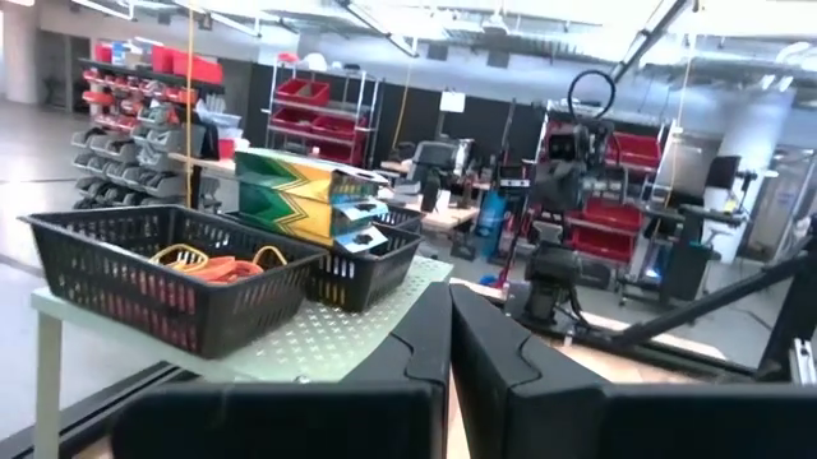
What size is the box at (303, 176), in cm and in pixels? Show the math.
True size ≈ 12.4 cm
Opposite edges: (235, 162), (376, 192)
Size in pixels = √((376 - 235)² + (192 - 162)²) = 144 px
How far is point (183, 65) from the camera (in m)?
2.559
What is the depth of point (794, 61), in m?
3.509
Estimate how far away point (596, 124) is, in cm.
63.8
